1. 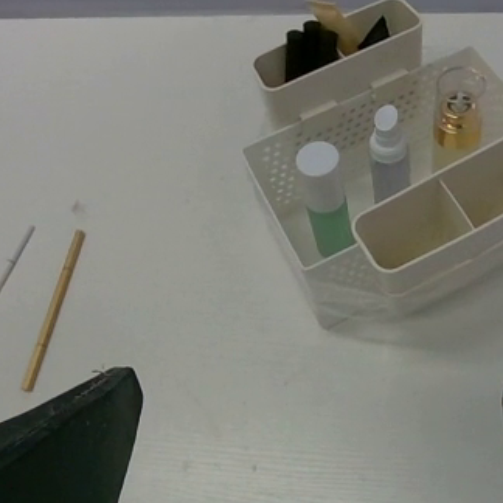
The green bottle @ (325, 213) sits 310 millimeters from the gripper's fingertips.
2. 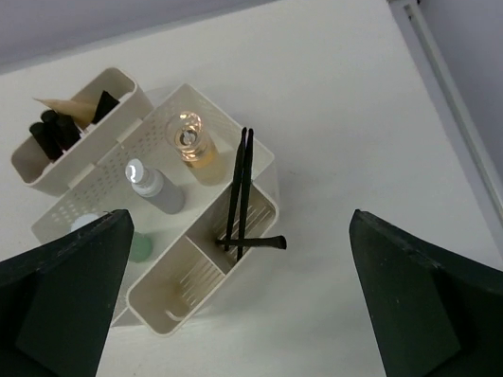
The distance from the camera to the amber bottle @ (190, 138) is 334 millimeters.
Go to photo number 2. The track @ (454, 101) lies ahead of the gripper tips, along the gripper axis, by 272 millimeters.
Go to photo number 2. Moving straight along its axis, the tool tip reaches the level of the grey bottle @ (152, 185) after 128 millimeters.
